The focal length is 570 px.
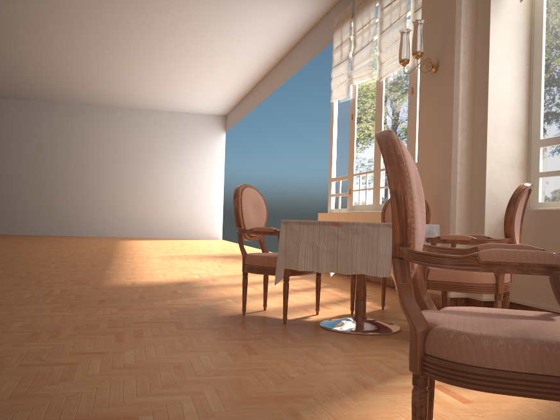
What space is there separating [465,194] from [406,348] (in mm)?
1662

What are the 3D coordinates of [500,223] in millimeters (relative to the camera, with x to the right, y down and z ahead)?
(1613, 99, 4200)

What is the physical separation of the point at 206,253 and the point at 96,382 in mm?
8727

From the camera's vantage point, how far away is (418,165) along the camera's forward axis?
4839 mm

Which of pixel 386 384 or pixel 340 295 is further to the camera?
pixel 340 295

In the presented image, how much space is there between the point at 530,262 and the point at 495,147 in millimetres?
3187

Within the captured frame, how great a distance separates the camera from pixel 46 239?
14787mm

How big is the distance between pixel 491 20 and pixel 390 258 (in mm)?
2133

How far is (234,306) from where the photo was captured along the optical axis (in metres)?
4.41

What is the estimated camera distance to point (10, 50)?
11.7 m

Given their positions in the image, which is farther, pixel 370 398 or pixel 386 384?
pixel 386 384

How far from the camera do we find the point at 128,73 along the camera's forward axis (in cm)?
1339

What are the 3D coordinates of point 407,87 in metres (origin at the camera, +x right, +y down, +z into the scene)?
(1.37, -1.32, 6.18)

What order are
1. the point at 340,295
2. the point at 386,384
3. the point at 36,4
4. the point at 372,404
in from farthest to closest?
the point at 36,4, the point at 340,295, the point at 386,384, the point at 372,404

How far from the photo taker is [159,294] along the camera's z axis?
4.92 metres

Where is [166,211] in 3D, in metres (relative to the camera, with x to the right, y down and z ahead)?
(-3.56, 0.04, 17.93)

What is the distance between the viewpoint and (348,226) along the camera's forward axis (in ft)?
10.9

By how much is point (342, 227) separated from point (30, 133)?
15809 millimetres

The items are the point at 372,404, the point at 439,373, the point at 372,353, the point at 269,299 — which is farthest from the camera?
the point at 269,299

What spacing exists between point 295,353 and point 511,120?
8.26 feet

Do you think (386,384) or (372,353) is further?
(372,353)

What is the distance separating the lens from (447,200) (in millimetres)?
4379

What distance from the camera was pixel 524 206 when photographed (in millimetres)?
3380
